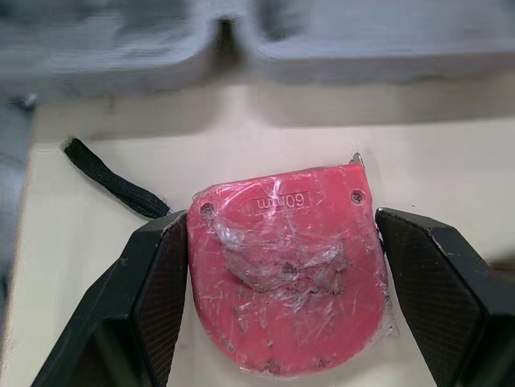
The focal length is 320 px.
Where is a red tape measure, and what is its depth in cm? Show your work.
Position in the image: (290, 275)
Edges: (193, 291), (383, 256)
Size in the image = sqrt((383 - 193)**2 + (291 - 256)**2) = 193 px
Real size ~ 5.5 cm
Distance from the camera = focal length * real size / size in the image = 320 * 5.5 / 193 = 9.1 cm
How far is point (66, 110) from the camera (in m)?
0.112
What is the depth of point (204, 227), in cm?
9.1
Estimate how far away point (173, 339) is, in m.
0.081
